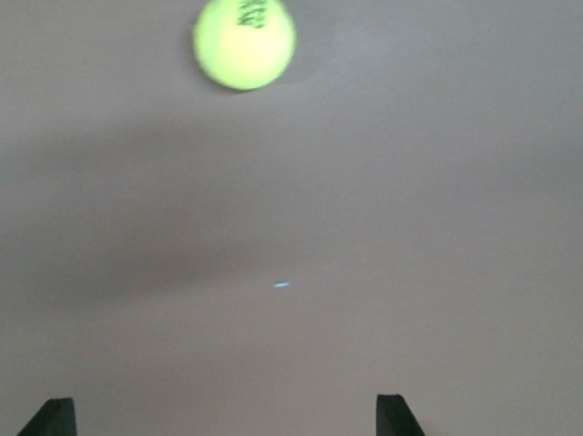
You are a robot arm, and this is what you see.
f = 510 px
the tennis ball located at (x=245, y=37) forward separation from the fingertips along the gripper's pointing direction (mm) ... 187
pre-approach gripper alignment for the tennis ball located at (x=245, y=37) (mm; positive means right and down) ... (3, -157)
